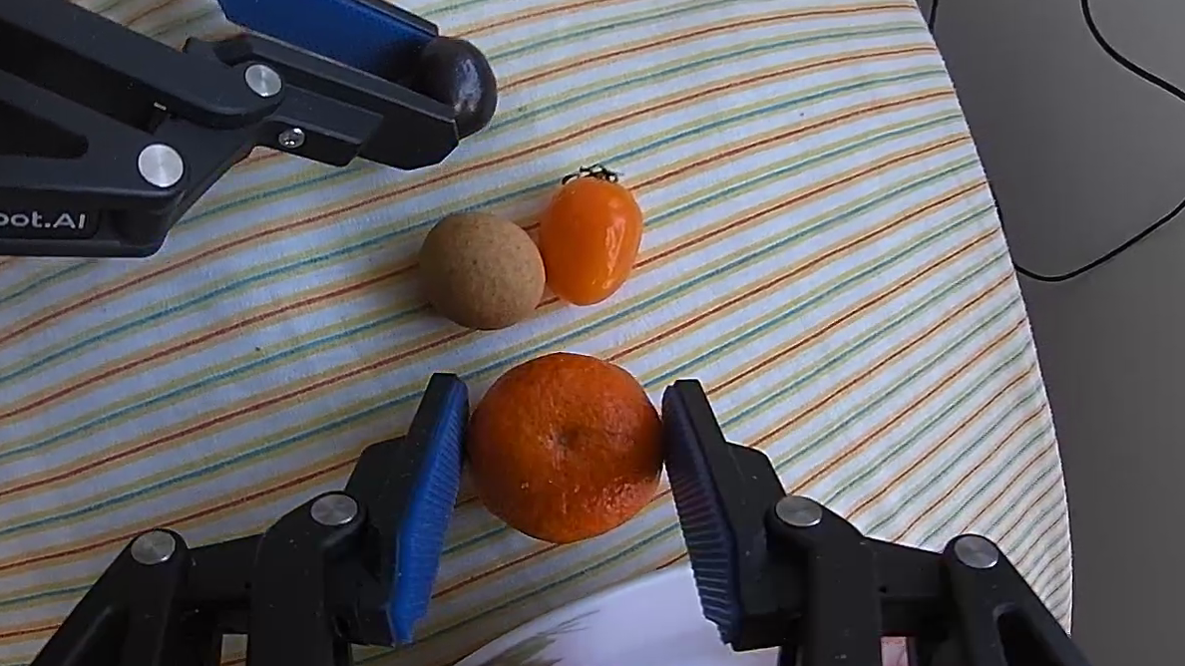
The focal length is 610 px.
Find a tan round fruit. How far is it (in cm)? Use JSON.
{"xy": [482, 269], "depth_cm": 13.2}
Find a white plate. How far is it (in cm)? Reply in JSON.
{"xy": [632, 617], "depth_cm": 12.1}
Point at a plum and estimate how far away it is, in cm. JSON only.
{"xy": [466, 85], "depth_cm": 13.5}
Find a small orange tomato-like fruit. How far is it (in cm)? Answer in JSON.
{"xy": [589, 239], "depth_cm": 13.9}
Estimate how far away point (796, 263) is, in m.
0.170
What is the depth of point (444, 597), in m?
0.132
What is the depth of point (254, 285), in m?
0.136
